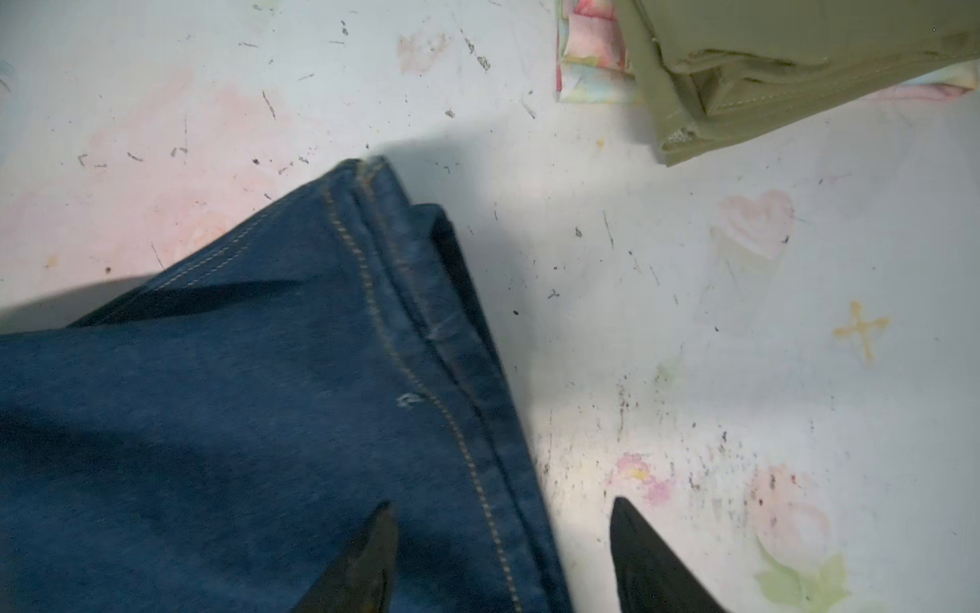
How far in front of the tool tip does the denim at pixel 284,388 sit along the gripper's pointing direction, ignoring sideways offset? 6.5 cm more.
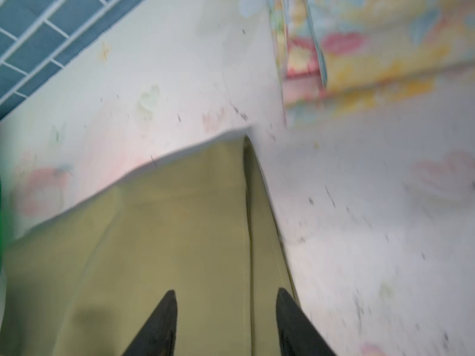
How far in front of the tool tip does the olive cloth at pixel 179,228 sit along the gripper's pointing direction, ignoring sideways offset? 10.6 cm more.
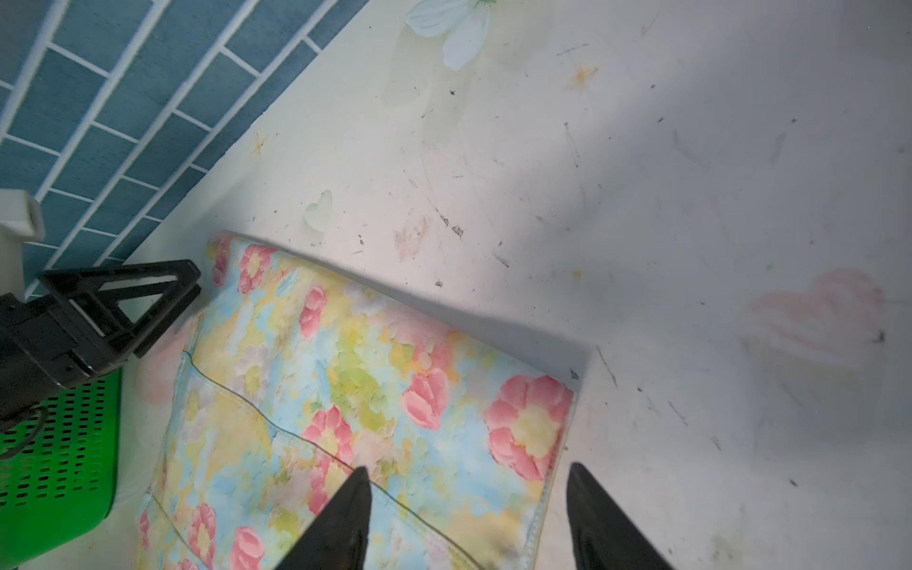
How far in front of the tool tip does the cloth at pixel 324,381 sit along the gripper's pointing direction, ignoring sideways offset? 10.9 cm more.
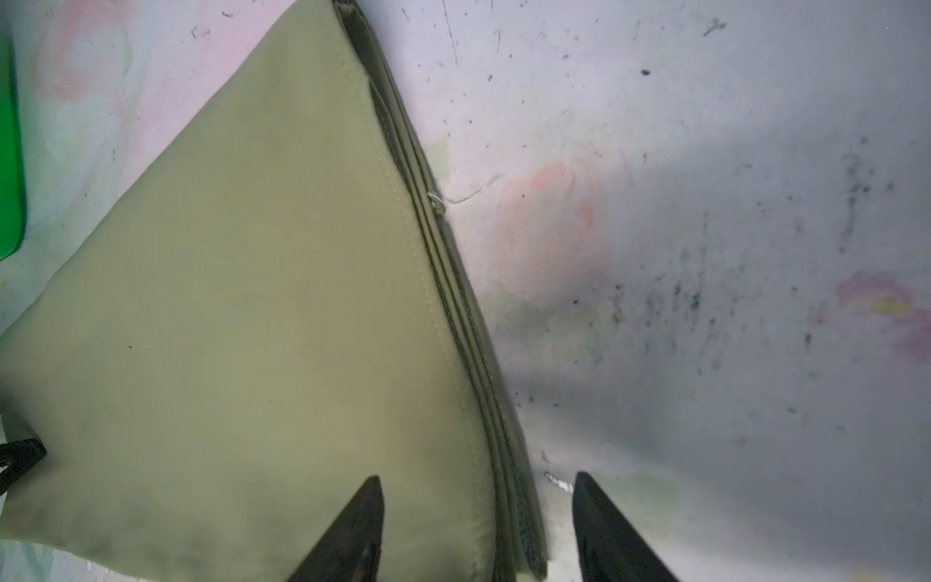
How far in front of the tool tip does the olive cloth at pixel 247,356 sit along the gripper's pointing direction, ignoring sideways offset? 7.4 cm more.
